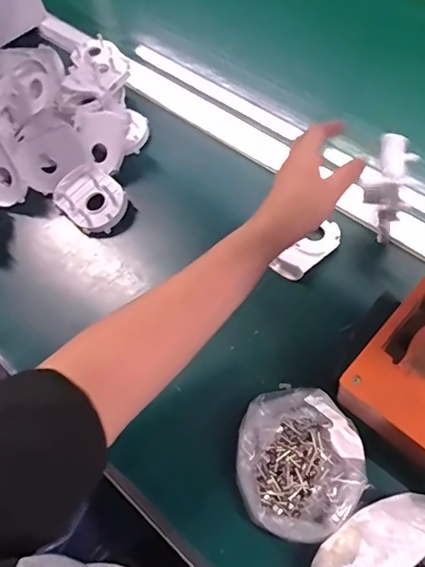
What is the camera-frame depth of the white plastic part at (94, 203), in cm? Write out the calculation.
Edges: (66, 174), (117, 224)
Actual size across the view ≈ 8.1 cm
Apparent size = √((117 - 66)² + (224 - 174)²) = 71 px
Focal length ≈ 490 px
Distance = focal length × actual size / apparent size = 490 × 8.1 / 71 = 55.9 cm
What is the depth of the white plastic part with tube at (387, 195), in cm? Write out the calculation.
Edges: (416, 154), (377, 242)
Actual size across the view ≈ 10.0 cm
Apparent size = √((416 - 377)² + (242 - 154)²) = 96 px
Distance = focal length × actual size / apparent size = 490 × 10.0 / 96 = 51.0 cm
